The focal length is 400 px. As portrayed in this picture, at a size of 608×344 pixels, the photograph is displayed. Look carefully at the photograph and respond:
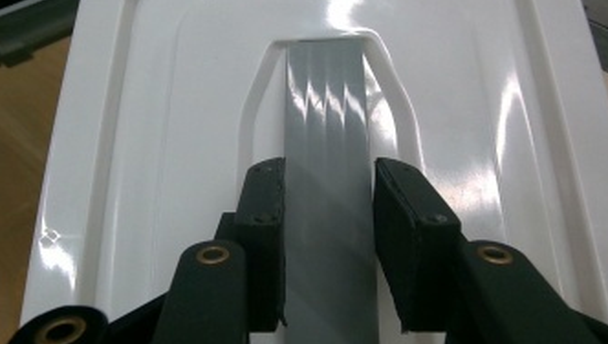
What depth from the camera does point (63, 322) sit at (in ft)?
0.18

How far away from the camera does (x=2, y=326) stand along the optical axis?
0.26m

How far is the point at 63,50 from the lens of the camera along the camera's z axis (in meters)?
0.25

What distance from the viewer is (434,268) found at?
0.247ft

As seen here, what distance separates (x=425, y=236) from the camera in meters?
0.07

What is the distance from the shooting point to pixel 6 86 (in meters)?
0.24

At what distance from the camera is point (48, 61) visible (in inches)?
9.78
